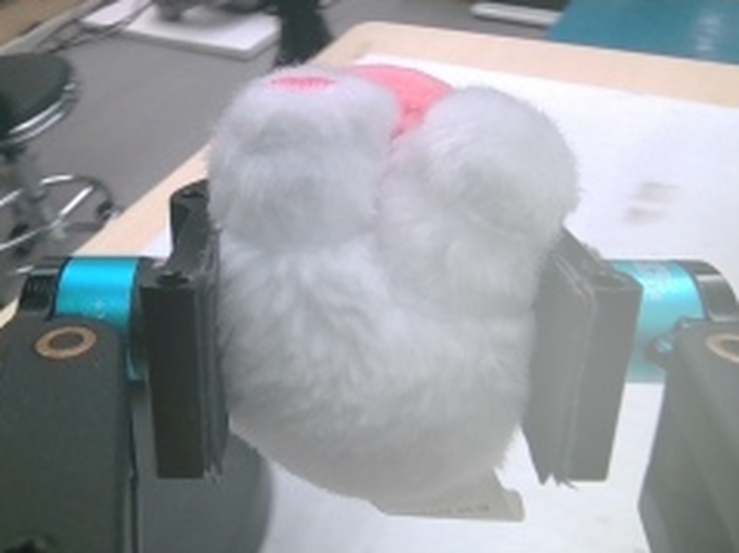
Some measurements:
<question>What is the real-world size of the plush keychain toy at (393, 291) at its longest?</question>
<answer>58 mm</answer>
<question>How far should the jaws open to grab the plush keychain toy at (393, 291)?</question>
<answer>39 mm</answer>
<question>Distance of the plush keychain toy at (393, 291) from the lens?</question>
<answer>79 mm</answer>
